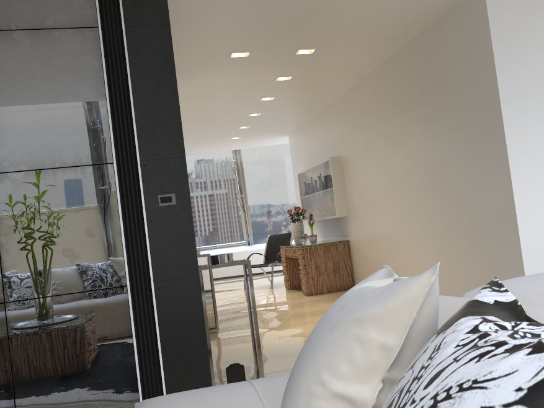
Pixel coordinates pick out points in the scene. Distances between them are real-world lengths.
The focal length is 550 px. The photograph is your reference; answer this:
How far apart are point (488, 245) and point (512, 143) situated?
96cm

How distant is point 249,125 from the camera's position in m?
9.60

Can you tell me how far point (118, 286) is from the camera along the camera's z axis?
343 cm

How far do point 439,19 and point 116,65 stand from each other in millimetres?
3315

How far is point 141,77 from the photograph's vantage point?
140 inches

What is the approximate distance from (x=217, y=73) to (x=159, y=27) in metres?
2.72

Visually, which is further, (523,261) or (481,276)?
(481,276)

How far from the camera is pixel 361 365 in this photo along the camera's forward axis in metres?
0.98

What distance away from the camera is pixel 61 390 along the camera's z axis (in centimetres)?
331

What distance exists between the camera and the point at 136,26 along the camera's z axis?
357 cm

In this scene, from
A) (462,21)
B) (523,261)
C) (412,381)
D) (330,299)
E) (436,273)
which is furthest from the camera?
(330,299)

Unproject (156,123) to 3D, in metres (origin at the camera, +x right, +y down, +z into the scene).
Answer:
(-0.75, -0.52, 3.55)

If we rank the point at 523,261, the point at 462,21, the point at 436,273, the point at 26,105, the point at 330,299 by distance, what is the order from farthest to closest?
the point at 330,299, the point at 462,21, the point at 523,261, the point at 26,105, the point at 436,273

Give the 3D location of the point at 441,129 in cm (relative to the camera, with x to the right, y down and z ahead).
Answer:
(171, -74, 551)

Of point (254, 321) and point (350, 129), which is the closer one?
point (254, 321)

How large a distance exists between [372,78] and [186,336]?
4623 millimetres

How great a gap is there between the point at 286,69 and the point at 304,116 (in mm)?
2997

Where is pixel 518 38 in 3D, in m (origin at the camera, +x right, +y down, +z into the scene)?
(2.10, -1.41, 4.67)

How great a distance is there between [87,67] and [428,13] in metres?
3.29

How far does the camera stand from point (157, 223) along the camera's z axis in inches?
138

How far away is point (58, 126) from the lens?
135 inches

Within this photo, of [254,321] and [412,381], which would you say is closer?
[412,381]

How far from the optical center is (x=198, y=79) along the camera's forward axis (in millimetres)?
6426
